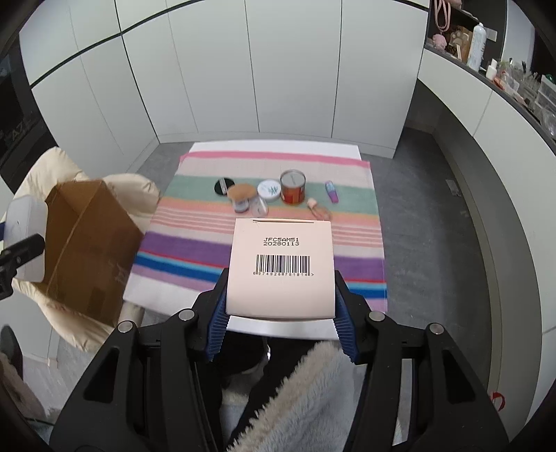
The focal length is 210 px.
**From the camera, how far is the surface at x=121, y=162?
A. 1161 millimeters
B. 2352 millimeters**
A

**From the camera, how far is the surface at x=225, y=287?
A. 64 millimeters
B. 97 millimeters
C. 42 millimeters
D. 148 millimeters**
B

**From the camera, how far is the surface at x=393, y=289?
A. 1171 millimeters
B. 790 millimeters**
B

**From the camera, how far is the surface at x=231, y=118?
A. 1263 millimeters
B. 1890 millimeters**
A

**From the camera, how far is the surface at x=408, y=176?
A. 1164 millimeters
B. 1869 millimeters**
A

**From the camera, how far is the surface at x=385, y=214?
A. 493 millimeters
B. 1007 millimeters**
B

